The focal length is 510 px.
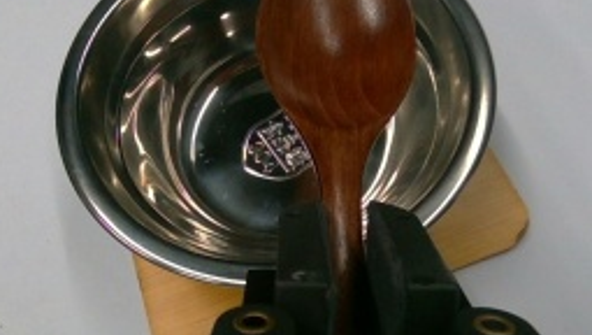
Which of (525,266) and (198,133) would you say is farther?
(198,133)

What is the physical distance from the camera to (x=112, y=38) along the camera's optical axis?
6.89 inches

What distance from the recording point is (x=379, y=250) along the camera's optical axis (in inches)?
3.38

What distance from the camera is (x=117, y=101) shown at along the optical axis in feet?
0.578

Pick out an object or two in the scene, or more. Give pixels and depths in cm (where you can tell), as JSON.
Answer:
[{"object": "dark wooden spoon", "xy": [337, 31]}, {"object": "shiny steel bowl", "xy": [154, 101], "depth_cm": 19.1}, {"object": "small wooden coaster", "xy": [486, 215], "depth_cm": 18.2}]

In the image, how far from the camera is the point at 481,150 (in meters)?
0.143

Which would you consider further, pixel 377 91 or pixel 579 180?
pixel 579 180

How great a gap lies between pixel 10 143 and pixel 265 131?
110mm

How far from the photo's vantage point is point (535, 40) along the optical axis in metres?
0.221

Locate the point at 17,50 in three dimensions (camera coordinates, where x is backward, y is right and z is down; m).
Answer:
(-0.237, -0.129, -0.054)

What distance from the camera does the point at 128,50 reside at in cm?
18.0

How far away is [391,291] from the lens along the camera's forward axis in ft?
0.251

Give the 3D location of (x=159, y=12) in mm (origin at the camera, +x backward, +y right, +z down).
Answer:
(-186, -49, -55)

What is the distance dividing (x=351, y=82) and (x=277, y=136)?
9.5cm

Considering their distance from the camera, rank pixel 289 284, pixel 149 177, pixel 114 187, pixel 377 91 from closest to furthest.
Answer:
pixel 289 284 → pixel 377 91 → pixel 114 187 → pixel 149 177

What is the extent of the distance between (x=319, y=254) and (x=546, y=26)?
192 millimetres

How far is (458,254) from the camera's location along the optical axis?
0.579 ft

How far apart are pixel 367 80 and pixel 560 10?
0.536 ft
